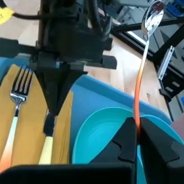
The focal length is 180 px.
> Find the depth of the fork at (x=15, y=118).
roughly 27.5 cm
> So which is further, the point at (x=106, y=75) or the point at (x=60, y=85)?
the point at (x=106, y=75)
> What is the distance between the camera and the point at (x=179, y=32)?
roughly 68.3 cm
